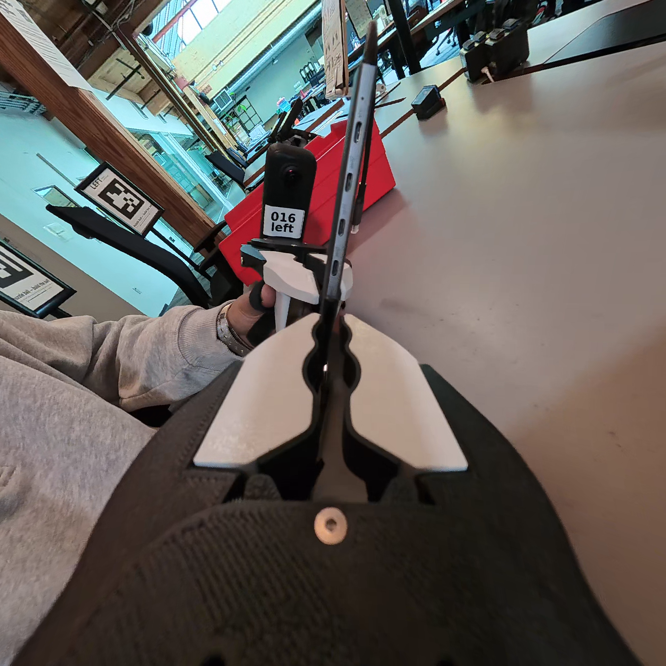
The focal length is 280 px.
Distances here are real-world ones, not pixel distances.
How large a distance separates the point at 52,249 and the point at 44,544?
14.119 ft

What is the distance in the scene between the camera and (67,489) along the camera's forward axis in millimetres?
231

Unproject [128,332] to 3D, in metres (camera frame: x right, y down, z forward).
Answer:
(-0.273, 0.000, 0.372)

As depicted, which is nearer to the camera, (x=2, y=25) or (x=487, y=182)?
(x=487, y=182)

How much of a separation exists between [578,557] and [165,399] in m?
0.403

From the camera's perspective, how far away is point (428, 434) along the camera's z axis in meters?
0.072

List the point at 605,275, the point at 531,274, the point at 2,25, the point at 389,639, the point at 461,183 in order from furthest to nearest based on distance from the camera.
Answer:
the point at 2,25
the point at 461,183
the point at 531,274
the point at 605,275
the point at 389,639

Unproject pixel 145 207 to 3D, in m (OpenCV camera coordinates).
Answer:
(-0.991, -0.666, 1.480)

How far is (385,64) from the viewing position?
150.32 inches

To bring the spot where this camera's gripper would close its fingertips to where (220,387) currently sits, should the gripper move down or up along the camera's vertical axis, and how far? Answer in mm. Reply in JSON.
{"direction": "down", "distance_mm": 24}

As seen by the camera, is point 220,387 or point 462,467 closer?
point 462,467

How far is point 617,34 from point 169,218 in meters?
1.893

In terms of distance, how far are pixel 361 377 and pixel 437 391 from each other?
0.91 inches

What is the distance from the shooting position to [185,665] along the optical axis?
0.120ft

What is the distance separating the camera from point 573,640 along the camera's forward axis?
39 millimetres

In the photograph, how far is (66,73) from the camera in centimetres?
130.1

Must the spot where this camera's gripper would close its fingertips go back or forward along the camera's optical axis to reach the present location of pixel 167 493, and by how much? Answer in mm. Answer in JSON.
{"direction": "back", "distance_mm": 87}

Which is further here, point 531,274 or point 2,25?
point 2,25

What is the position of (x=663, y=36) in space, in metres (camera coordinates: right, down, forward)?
(0.356, -0.320, 0.301)

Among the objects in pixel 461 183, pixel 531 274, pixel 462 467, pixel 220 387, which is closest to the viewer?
pixel 462 467

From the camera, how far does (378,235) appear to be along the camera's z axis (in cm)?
37.5

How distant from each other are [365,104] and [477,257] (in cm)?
17.3

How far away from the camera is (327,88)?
3.572 ft

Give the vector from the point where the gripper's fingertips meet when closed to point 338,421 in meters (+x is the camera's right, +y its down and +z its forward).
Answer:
(0.005, 0.077, 0.072)

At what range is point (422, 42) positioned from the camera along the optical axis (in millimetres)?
2546

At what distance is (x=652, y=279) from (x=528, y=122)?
0.968ft

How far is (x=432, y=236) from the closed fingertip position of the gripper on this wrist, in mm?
216
